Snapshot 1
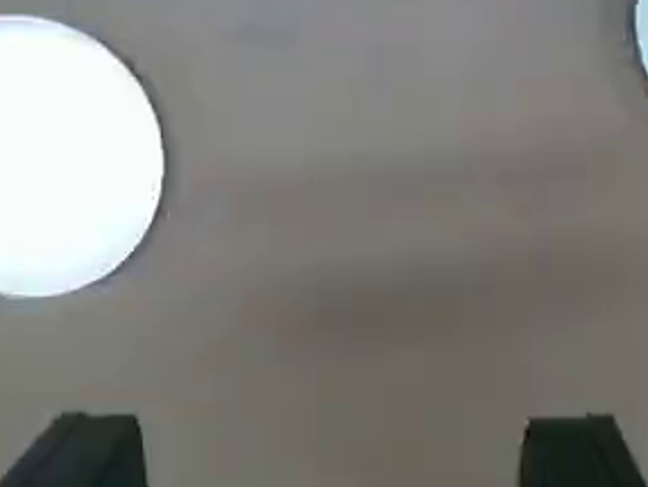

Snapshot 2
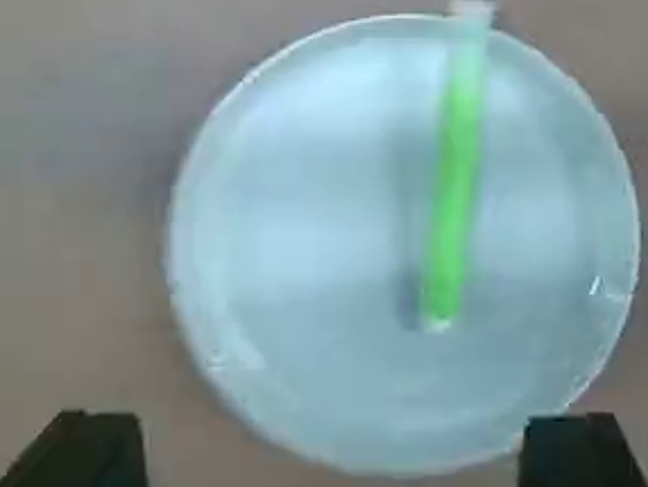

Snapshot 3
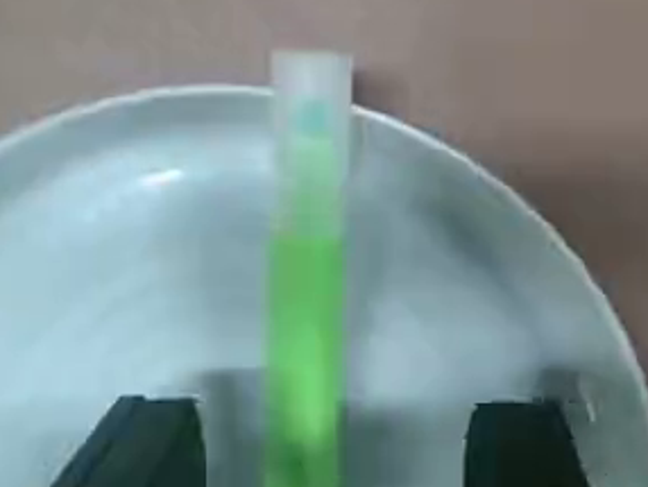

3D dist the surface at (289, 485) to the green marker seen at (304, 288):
0.042 m
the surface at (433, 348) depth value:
0.195 m
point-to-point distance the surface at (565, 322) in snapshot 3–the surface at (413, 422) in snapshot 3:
0.040 m
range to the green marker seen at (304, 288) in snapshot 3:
0.181 m
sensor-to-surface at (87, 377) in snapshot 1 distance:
0.628 m
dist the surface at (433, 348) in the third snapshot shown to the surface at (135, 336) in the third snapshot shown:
0.065 m
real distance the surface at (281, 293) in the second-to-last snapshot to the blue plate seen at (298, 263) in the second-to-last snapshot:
0.014 m
